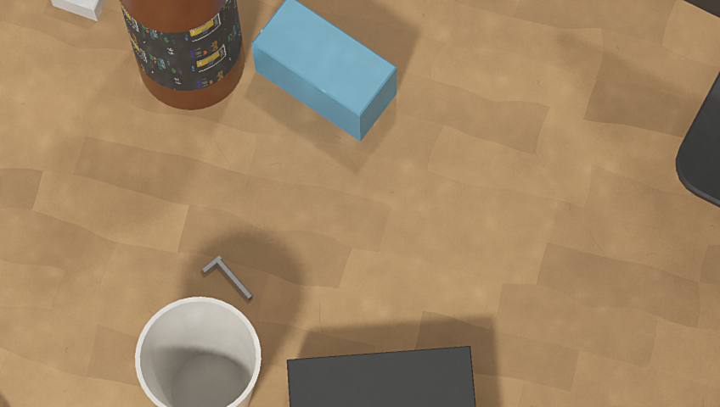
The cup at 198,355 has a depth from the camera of 160 cm.
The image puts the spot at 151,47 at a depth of 155 cm.
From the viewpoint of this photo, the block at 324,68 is 161 cm away.
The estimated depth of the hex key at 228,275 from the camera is 162 cm.
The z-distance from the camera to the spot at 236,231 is 163 cm.
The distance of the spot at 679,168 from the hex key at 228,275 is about 32 cm.
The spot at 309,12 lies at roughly 162 cm from the camera.
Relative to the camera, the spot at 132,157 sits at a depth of 165 cm.
